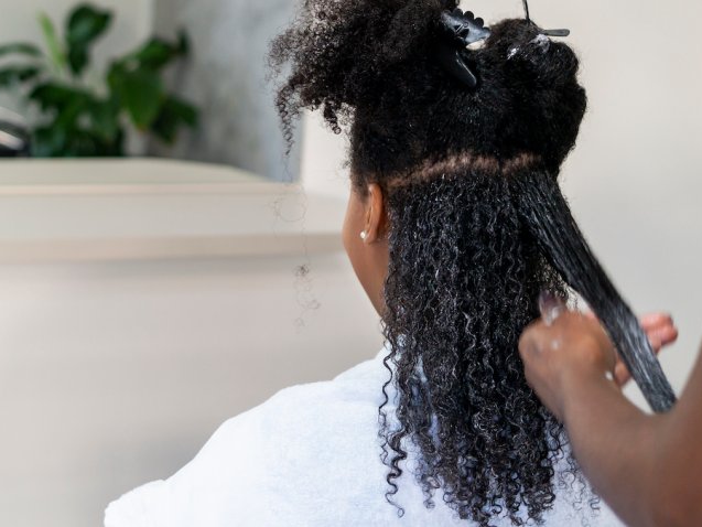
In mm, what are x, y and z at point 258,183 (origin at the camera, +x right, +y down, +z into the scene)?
(-165, -142, 1972)

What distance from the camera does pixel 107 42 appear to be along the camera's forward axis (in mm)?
2944

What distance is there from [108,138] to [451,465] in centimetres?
215

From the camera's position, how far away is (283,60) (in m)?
1.06

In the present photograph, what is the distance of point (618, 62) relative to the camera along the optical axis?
200cm

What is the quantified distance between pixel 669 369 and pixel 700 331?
10cm

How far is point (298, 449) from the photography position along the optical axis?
0.93 m

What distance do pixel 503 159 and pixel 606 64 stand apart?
1166mm

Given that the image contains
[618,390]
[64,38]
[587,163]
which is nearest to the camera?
[618,390]

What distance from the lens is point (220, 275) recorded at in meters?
1.60

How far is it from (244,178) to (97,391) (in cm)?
65

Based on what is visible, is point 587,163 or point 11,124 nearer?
point 587,163

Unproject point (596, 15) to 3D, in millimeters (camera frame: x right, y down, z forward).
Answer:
(432, -435, 1947)

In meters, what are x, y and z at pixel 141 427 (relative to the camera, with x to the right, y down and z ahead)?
(-0.30, 0.23, 1.57)

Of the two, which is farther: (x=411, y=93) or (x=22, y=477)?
(x=22, y=477)

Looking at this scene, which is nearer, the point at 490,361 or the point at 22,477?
the point at 490,361

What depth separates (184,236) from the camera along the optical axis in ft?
4.99

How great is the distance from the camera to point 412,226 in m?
0.92

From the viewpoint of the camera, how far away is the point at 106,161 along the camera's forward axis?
2.24 meters

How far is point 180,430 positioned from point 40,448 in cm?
21

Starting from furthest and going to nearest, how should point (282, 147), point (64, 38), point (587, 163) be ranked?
point (64, 38)
point (282, 147)
point (587, 163)

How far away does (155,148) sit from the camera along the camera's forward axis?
9.76ft

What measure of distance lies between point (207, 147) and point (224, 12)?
1.11 feet
